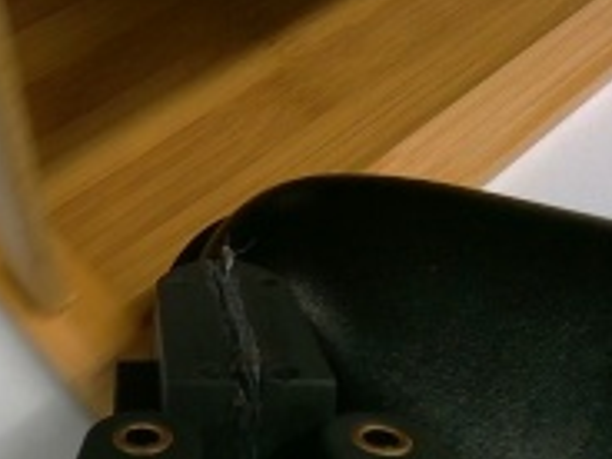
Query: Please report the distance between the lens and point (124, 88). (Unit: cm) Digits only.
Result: 19.7
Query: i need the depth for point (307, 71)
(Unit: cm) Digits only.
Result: 20.8
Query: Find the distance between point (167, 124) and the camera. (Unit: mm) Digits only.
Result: 190
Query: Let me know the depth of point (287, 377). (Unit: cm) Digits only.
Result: 8.0
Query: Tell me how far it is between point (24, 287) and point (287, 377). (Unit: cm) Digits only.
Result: 8.8
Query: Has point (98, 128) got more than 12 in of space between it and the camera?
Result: No.
